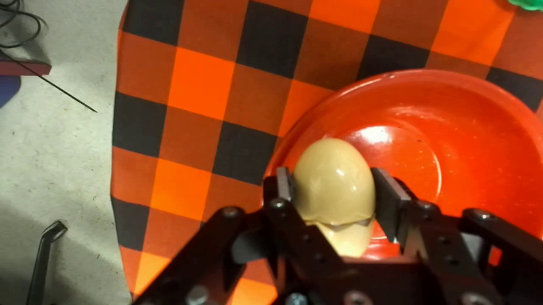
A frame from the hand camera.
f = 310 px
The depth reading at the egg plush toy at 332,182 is 148 millimetres.
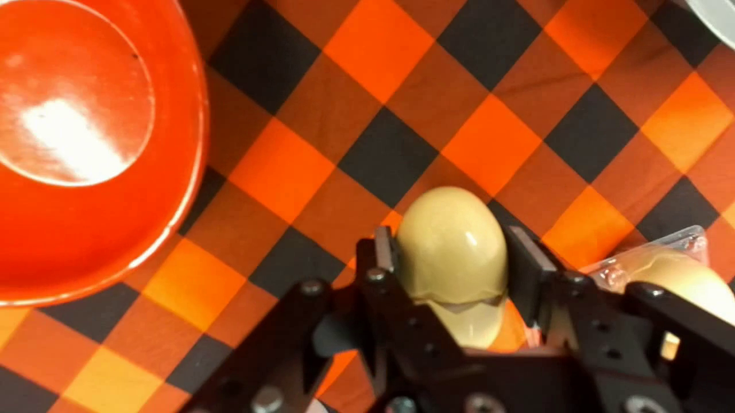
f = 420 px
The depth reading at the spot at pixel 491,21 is 208 millimetres.
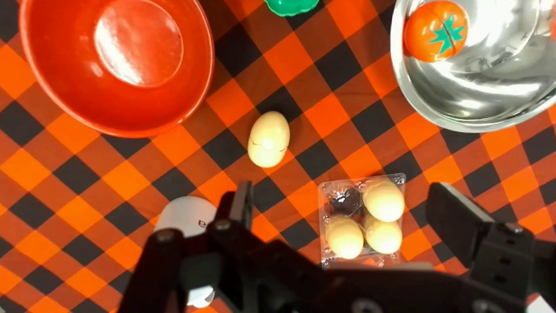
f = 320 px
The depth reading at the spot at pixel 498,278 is 85 millimetres.
